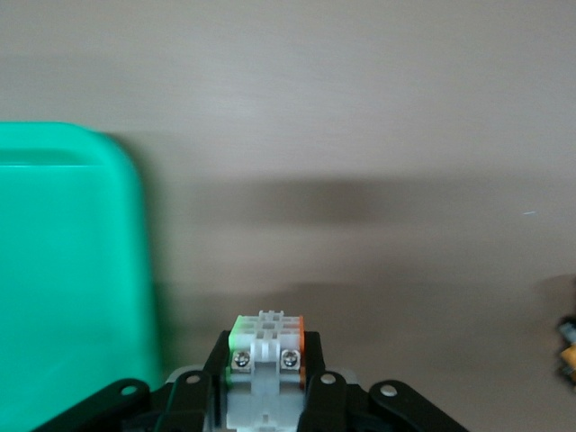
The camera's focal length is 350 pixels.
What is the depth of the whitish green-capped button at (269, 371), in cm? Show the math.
True size ≈ 2.9 cm
Edges: (224, 371), (305, 371)
Apparent size = 305 - 224 = 81 px
Distance from the camera = focal length · true size / apparent size = 350 · 2.9 / 81 = 12.5 cm
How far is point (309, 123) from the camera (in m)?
0.206
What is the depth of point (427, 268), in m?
0.223
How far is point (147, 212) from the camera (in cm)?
22.2
